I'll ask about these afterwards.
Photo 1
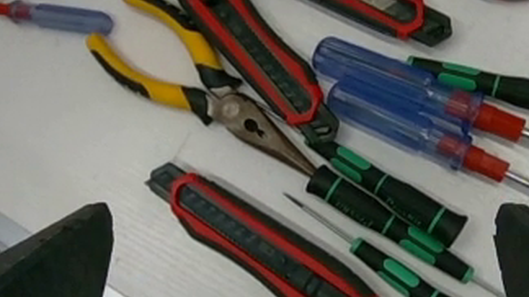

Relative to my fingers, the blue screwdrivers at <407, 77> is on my right.
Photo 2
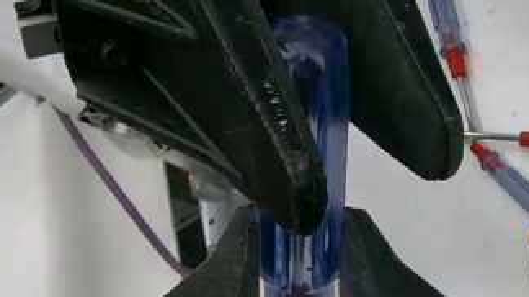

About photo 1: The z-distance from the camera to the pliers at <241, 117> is 364 millimeters.
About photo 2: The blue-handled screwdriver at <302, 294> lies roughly 17 millimeters from the fingertips.
